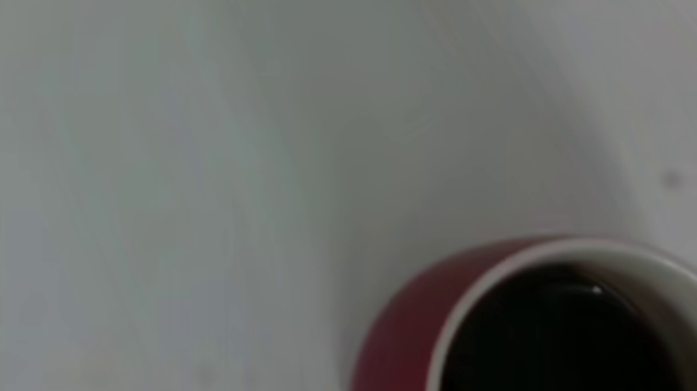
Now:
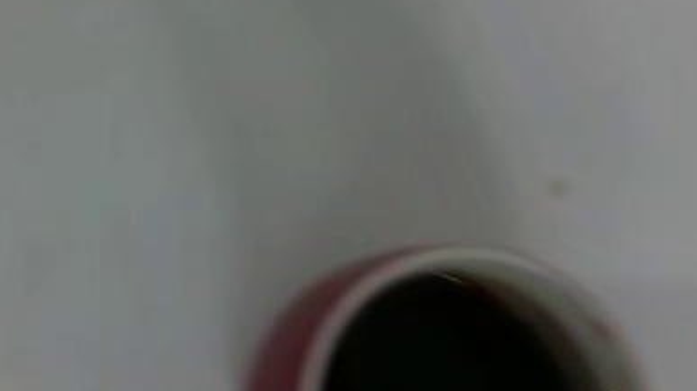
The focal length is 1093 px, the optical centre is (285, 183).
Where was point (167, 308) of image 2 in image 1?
[275, 291]
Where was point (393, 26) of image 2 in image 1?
[504, 14]
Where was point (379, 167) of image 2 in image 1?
[487, 156]
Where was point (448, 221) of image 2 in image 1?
[556, 212]
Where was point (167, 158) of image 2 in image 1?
[276, 142]
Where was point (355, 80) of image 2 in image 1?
[465, 68]
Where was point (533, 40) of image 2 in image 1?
[647, 30]
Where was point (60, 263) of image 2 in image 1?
[171, 244]
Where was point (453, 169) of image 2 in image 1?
[563, 159]
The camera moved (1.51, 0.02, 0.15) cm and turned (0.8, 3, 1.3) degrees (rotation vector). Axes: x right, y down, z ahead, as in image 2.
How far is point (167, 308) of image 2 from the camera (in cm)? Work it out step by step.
Match in image 1: (275, 291)
Lens distortion: small
Without the rotation = (275, 291) rotated by (-0.8, -3, -1.3) degrees = (220, 307)
Shift in x = 220 - 167 = 53 px
Pixels from centre = 220 - 285 = -65 px
Depth = (focal length * move right - pixels from centre * move ahead) / shift = (1093 * 1.51 - (-65) * 0.15) / 53 = (1650.43 - (-9.75)) / 53 = 1660.18 / 53 = 31.3 cm
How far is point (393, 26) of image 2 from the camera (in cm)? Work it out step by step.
Match in image 1: (504, 14)
Lens distortion: small
Without the rotation = (504, 14) rotated by (-0.8, -3, -1.3) degrees = (441, 27)
Shift in x = 441 - 393 = 48 px
Pixels from centre = 441 - 285 = 156 px
Depth = (focal length * move right - pixels from centre * move ahead) / shift = (1093 * 1.51 - 156 * 0.15) / 48 = (1650.43 - 23.4) / 48 = 1627.03 / 48 = 33.9 cm
